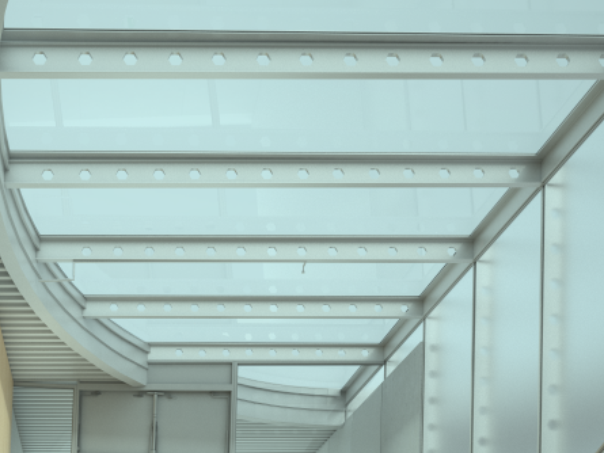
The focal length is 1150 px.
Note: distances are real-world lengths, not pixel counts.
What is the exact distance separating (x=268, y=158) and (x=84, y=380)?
5.34 meters

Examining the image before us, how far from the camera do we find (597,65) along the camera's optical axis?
9.27m

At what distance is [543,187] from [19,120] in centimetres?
440

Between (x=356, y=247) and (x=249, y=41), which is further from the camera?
(x=356, y=247)

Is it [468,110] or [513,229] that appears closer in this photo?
[468,110]

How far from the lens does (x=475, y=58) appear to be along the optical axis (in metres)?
9.36

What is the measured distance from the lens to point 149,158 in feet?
33.7

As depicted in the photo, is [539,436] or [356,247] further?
[356,247]

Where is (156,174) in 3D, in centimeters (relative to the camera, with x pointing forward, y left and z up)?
(1061, 124, 43)

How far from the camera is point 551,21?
9003mm

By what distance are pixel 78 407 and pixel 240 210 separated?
14.3 feet

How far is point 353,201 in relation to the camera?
11.4 meters

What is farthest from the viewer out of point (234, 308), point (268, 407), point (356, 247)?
point (268, 407)

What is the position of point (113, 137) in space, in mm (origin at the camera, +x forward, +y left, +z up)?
(9950, 1501, 680)

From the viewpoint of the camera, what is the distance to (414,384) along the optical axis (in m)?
13.8

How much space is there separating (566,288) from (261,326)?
5355mm

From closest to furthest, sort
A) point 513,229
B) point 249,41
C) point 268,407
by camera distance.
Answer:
1. point 249,41
2. point 513,229
3. point 268,407

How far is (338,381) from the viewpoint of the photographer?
15275 mm

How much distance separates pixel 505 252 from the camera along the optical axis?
1153 cm

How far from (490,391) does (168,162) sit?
3.66m

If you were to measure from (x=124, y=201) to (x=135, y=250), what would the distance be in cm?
87

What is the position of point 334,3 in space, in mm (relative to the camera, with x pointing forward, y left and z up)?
(8551, -179, 1331)

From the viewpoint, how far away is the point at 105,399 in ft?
48.2
